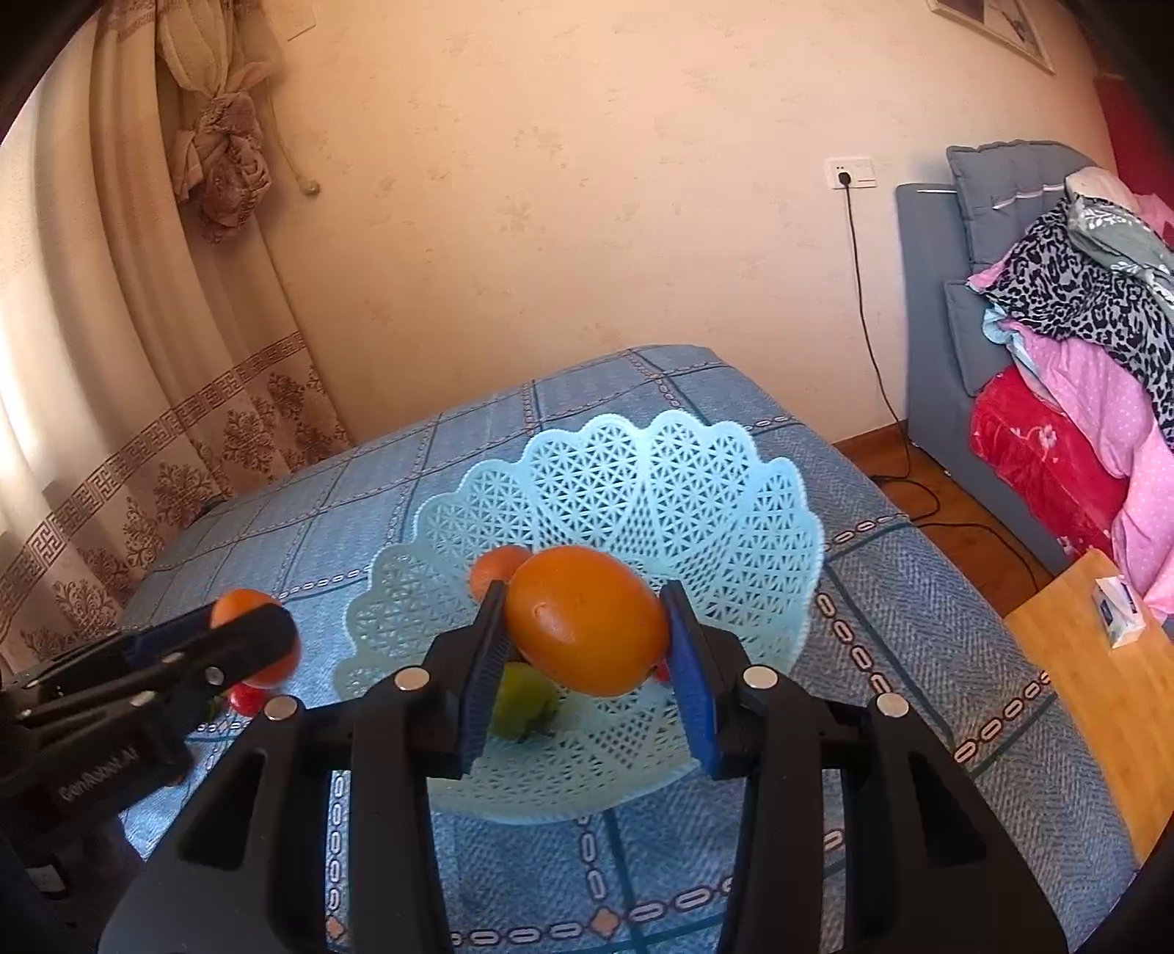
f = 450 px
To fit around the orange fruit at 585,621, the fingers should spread 4.2 cm.
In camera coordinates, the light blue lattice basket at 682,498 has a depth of 23.3 cm.
